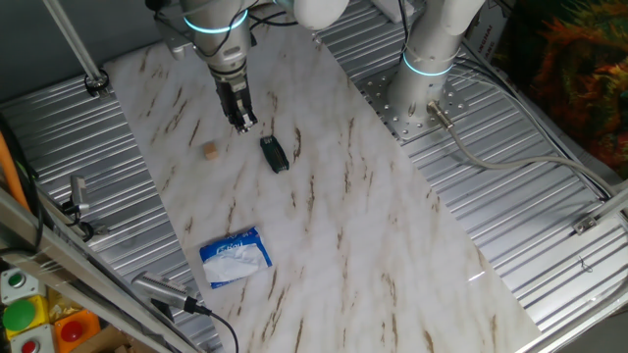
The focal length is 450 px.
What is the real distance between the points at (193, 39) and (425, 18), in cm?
51.4
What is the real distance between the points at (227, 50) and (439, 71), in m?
0.562
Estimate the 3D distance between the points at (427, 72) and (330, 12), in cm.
49.4
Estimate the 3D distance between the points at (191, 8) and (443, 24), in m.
0.537
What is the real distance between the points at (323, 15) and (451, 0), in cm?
36.5
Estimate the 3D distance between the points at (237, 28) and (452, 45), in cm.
53.0
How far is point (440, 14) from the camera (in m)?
0.931
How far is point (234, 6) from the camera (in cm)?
67.6
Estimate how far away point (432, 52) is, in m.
1.027
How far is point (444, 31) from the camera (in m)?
0.969
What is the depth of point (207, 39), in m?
0.718
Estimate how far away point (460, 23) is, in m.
0.951
